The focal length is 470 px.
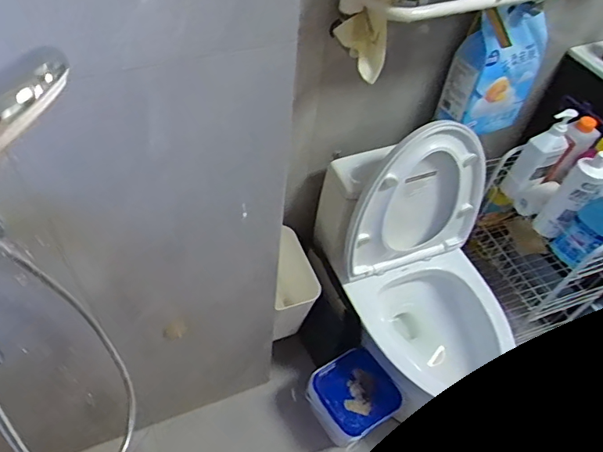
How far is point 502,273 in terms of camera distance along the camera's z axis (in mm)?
1489

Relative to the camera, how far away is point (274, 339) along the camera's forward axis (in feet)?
4.376

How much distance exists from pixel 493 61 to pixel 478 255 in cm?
66.4

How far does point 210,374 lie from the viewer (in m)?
1.298

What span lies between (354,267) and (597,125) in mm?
684

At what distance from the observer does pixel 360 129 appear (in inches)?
55.03

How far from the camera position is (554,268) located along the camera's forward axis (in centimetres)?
145.4

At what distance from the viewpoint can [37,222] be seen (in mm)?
656

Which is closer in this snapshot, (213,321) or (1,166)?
(1,166)

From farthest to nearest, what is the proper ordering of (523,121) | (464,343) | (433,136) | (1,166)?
(464,343), (523,121), (433,136), (1,166)

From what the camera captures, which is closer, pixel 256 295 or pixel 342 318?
pixel 256 295

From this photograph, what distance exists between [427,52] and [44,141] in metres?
0.873

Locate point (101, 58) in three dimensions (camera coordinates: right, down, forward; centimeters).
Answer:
(-22.8, -19.1, 51.7)

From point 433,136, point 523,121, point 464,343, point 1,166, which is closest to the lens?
point 1,166

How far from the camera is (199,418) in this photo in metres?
1.365

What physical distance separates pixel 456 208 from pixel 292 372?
0.720 m

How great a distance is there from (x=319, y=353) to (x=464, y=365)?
416 millimetres

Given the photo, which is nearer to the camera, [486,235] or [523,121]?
[523,121]

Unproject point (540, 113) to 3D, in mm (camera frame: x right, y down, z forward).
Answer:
(585, -279, 1199)

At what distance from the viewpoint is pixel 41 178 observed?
0.616 meters

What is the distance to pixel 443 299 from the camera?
138.1cm

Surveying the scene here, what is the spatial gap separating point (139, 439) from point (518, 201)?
126.8 centimetres

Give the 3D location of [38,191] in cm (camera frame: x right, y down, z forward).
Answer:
(-36.6, -4.7, 62.6)
